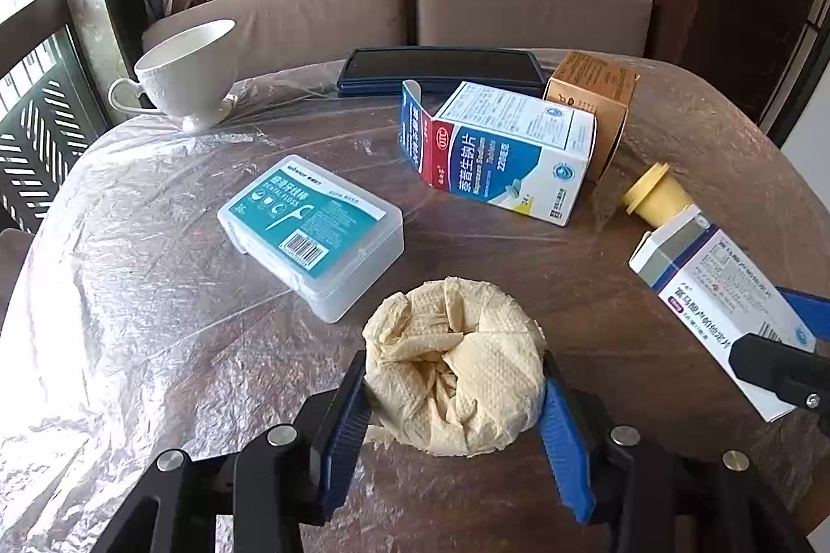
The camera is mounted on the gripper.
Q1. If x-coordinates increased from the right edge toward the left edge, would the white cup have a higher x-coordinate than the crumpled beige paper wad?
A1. Yes.

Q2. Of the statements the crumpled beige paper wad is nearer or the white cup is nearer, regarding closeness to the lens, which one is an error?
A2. The white cup is nearer.

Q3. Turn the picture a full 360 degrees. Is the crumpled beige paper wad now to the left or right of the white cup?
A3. Right.

